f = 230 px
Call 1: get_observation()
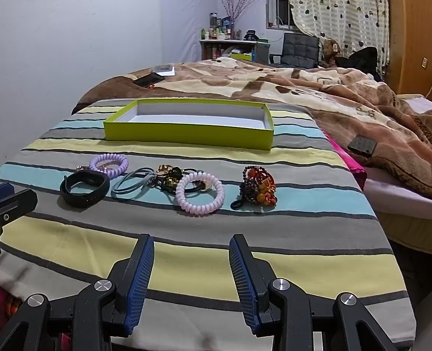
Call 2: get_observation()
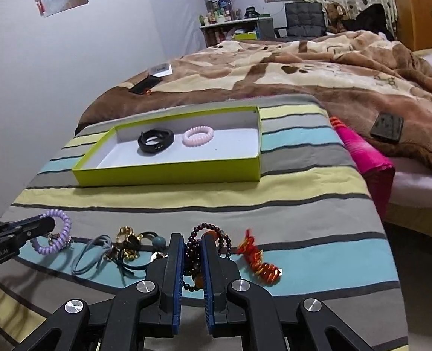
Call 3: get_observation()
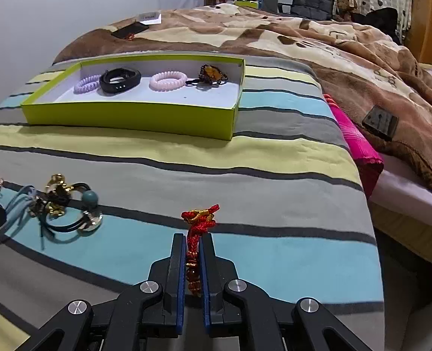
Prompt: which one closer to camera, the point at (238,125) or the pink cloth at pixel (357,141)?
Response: the point at (238,125)

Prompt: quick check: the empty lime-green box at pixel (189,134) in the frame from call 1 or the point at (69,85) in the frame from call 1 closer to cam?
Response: the empty lime-green box at pixel (189,134) in the frame from call 1

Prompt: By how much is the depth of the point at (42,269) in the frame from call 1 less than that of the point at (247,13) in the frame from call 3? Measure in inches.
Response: 42.6 inches

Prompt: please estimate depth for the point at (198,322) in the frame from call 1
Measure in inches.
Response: 5.1 inches

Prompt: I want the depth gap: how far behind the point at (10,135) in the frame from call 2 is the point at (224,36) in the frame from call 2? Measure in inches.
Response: 52.3 inches

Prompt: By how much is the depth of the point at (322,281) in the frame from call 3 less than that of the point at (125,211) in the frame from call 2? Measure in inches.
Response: 5.5 inches

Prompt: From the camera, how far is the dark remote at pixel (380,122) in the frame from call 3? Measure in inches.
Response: 16.2 inches

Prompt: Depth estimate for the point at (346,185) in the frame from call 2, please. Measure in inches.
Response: 8.9 inches

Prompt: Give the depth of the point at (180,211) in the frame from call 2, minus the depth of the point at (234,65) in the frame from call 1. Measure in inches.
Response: -51.7 inches

